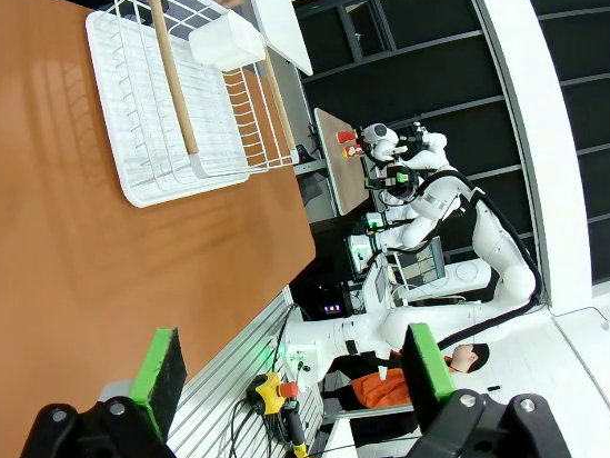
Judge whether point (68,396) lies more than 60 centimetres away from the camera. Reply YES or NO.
NO
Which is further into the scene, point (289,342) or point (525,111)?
point (525,111)
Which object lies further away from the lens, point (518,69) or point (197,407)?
point (518,69)
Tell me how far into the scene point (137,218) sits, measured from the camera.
53.5 centimetres
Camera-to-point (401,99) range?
458.3 centimetres
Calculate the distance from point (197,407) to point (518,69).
449.7 centimetres
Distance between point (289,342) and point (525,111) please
401.4 centimetres
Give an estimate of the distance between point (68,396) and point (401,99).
478.6 centimetres
